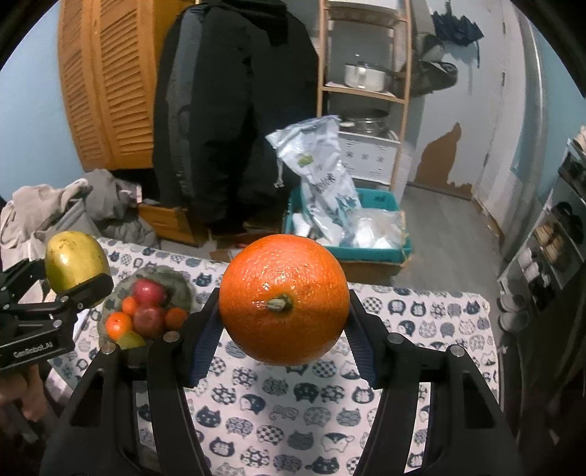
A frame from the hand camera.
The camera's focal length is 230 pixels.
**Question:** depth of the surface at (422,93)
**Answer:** approx. 58.5 cm

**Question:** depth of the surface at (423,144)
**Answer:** approx. 126.8 cm

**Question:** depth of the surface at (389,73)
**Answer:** approx. 58.6 cm

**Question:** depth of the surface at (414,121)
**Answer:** approx. 82.3 cm

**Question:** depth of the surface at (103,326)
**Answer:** approx. 33.4 cm

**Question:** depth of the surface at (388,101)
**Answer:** approx. 77.6 cm

